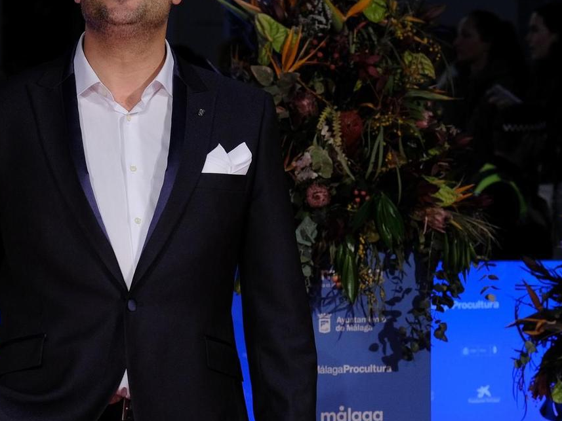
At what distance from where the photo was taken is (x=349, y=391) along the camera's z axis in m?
4.81

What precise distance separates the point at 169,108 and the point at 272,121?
22 centimetres

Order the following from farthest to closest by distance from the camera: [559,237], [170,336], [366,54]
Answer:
1. [559,237]
2. [366,54]
3. [170,336]

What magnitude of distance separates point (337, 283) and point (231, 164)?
55.0 inches

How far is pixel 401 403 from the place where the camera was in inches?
191

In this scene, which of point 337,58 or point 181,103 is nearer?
point 181,103

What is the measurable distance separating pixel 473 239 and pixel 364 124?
1.47 ft

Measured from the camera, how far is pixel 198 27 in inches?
633

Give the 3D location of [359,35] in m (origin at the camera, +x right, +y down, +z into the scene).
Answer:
(0.22, -0.49, 4.75)

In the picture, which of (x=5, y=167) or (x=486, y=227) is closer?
(x=5, y=167)

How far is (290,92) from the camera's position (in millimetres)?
4669

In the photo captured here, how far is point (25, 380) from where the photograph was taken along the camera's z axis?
3257 millimetres

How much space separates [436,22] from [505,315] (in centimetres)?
114

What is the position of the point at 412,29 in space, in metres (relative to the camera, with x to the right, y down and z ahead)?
(0.38, -0.52, 4.83)

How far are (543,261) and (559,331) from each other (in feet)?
1.92

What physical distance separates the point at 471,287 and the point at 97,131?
2588mm

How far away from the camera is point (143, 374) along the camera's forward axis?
3.22 m

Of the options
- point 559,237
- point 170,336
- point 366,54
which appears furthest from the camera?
point 559,237

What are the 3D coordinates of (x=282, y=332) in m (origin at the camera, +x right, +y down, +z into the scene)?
(0.00, 0.24, 3.35)

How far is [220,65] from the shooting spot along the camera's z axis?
6.81 m

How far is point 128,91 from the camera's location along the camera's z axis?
11.2 ft

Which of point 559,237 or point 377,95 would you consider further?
point 559,237

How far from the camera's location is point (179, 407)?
3241 mm
